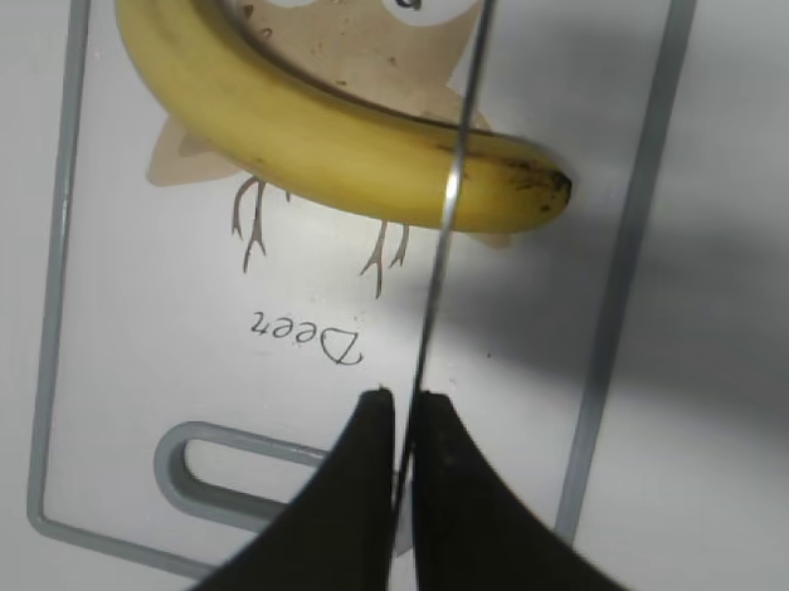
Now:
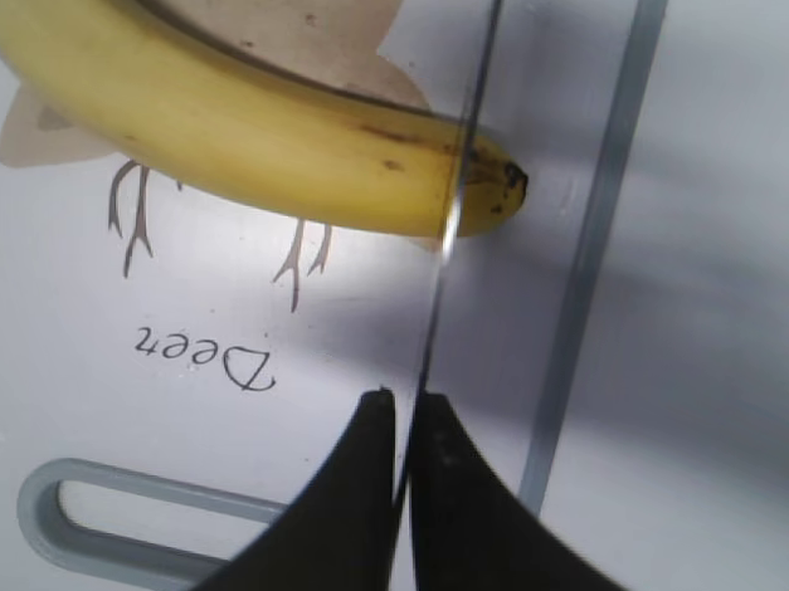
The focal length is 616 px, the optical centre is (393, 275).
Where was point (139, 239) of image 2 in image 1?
[255, 241]
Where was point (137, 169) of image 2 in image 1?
[256, 184]
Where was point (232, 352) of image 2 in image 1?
[327, 333]
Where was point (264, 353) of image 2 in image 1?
[354, 334]
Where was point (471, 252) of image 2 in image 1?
[524, 245]
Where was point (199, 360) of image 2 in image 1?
[301, 339]
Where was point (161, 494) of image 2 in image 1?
[269, 452]
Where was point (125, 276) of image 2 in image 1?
[244, 271]
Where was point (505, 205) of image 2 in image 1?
[552, 205]
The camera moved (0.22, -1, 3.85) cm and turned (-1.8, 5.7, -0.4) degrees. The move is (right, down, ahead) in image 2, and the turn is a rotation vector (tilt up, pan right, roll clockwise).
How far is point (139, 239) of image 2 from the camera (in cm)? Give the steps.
In image 1: (255, 241)
Lens distortion: small
Corrected for the turn = (255, 241) rotated by (1.8, -5.7, 0.4) degrees = (189, 219)
Shift in x = 189 - 139 = 50 px
Pixels from centre = 189 - 393 = -204 px
Depth = (focal length * move right - pixels from centre * move ahead) / shift = (616 * 0.22 - (-204) * 3.85) / 50 = (135.52 - (-785.4)) / 50 = 920.92 / 50 = 18.4 cm
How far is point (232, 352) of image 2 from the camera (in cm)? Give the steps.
In image 1: (327, 333)
Lens distortion: small
Corrected for the turn = (327, 333) rotated by (1.8, -5.7, 0.4) degrees = (264, 314)
Shift in y = 314 - 352 = -38 px
Pixels from centre = 314 - 275 = 39 px
Depth = (focal length * move down - pixels from centre * move ahead) / shift = (616 * (-1) - 39 * 3.85) / (-38) = (-616 - 150.15) / (-38) = -766.15 / (-38) = 20.2 cm
